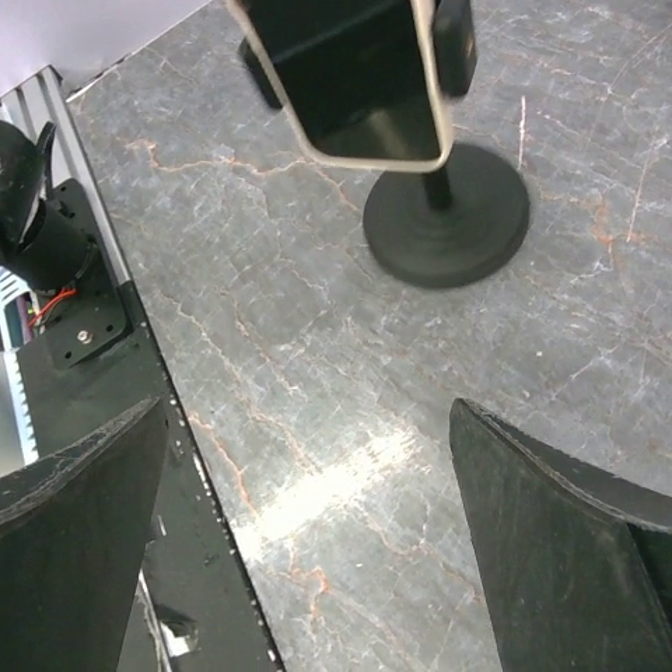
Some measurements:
How far is the phone stand near (447, 227) in front of your fingers, counting only the gripper's forward direction, in cm? Number only.

20.8

gripper to the phone stand near (447, 227): go left or go right?

right

